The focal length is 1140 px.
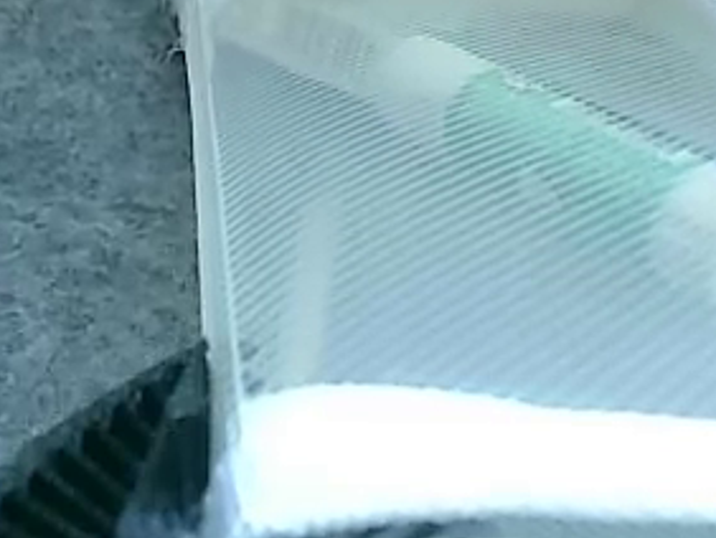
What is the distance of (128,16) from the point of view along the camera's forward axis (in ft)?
0.89

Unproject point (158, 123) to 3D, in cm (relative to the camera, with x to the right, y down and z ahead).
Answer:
(-4.7, -3.4, 26.6)

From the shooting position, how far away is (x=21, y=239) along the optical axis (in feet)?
0.84

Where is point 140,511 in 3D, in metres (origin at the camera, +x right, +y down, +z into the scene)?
(-0.020, 0.023, 0.108)

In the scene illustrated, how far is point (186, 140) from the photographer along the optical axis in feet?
0.87

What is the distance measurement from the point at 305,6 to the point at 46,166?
0.233ft

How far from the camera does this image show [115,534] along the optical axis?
104 millimetres

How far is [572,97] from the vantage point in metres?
0.26

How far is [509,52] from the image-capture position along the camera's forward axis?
265mm

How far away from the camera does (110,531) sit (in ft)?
0.34

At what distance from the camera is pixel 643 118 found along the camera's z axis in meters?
0.26

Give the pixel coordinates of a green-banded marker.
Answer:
(552, 143)
